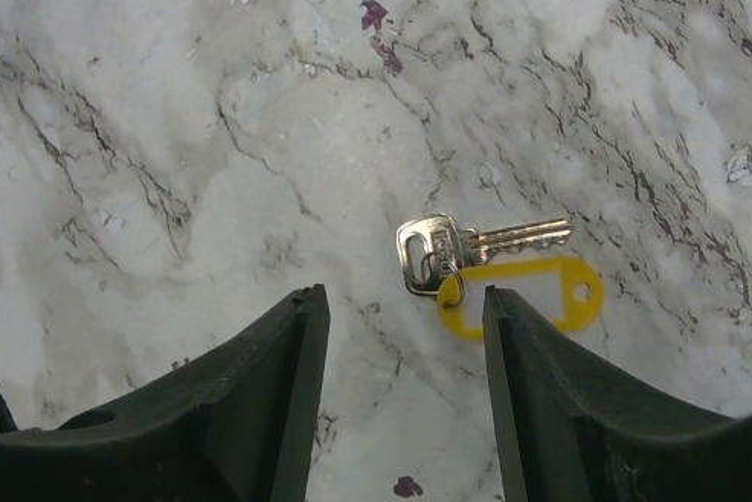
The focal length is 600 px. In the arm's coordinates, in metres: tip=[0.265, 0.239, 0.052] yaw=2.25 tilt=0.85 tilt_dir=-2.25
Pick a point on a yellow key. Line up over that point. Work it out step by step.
Yellow key: at (578, 289)
Going straight down, the gripper lands at: (436, 282)
Offset right in the image ≈ 0.042 m
Offset up in the image ≈ -0.002 m
Image right, in the arm's axes = (cos(yaw), sin(yaw)) = (cos(2.25), sin(2.25)) = (-0.628, 0.778)
Image up, in the arm's axes = (-sin(yaw), cos(yaw)) = (-0.778, -0.628)
Move = offset right * image right + offset up * image up = 0.042 * (-0.628, 0.778) + (-0.002) * (-0.778, -0.628) = (-0.025, 0.034) m
New position = tip + move = (0.265, 0.239) + (-0.025, 0.034) = (0.240, 0.273) m
Distance to move = sqrt((-0.025)^2 + 0.034^2) = 0.042 m
Lined up before the move (within 0.02 m)? 0.042 >= 0.02, so no
